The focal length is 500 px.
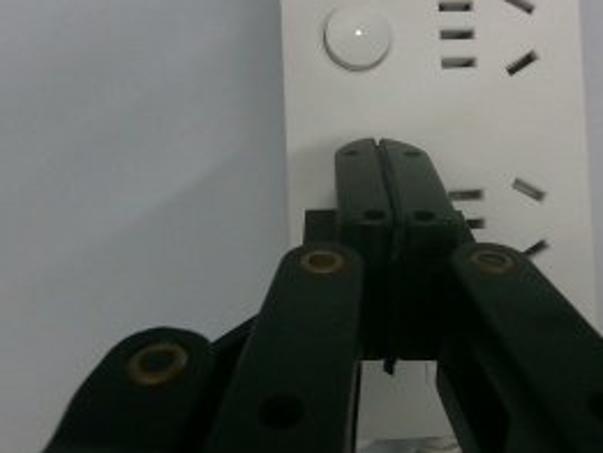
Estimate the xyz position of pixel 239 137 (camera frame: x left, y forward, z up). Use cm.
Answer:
(1.7, 14.2, 2.5)

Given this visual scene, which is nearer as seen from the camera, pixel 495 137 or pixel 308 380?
pixel 308 380

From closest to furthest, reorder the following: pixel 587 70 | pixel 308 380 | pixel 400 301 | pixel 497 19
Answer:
pixel 308 380 → pixel 400 301 → pixel 497 19 → pixel 587 70

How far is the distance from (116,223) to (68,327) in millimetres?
31

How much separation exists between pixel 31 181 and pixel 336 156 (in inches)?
3.68

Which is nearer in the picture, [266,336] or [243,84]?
[266,336]

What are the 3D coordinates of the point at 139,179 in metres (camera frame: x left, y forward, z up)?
(0.045, 0.144, 0.013)

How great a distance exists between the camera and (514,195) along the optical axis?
0.109 m

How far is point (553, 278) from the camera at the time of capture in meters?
0.109

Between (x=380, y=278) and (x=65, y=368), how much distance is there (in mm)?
105

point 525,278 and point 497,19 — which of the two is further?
point 497,19

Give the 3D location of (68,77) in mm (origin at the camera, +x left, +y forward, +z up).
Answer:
(66, 145, 42)

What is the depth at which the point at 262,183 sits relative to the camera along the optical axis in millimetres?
141

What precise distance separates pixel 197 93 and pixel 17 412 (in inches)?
3.97

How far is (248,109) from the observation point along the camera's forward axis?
5.58 inches

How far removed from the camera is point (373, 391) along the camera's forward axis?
3.83 inches

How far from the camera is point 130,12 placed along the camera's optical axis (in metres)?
0.145

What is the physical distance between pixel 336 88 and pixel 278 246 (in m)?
0.049

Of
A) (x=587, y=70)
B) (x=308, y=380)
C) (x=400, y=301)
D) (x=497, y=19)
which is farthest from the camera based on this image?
(x=587, y=70)

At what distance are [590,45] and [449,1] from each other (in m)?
0.058

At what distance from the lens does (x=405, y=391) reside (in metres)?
0.097

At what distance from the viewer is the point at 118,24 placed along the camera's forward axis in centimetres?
14.5

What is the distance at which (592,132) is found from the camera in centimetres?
13.8
